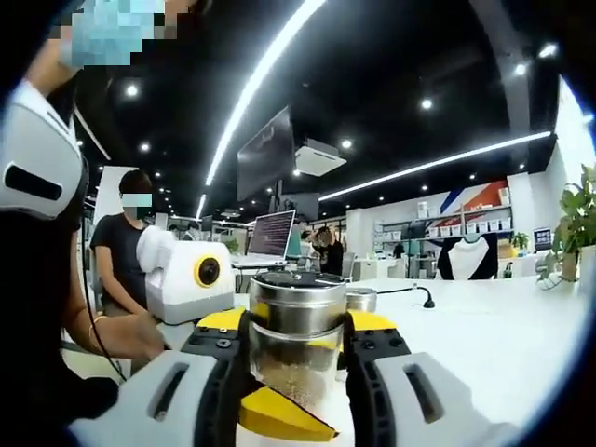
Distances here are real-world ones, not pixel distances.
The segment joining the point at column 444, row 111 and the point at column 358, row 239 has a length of 4.15m.
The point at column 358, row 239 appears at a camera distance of 5.49m.
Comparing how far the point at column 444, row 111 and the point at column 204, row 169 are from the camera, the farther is the point at column 204, row 169.
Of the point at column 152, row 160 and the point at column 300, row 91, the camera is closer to the point at column 300, row 91.
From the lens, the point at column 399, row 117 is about 2.48m away.
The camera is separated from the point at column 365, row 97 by 2.22m.
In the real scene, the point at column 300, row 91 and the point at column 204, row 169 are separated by 3.15m, point to point.
